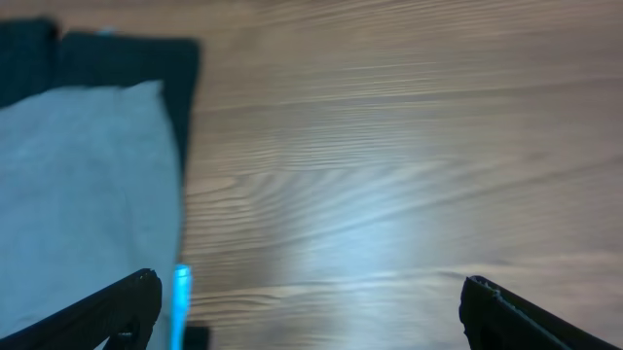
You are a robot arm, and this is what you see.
The approach depth from the fingertips to the grey cloth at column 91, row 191 is about 19 centimeters.
Measured sideways from the fingers, the position of the grey cloth is 21 centimeters to the left.
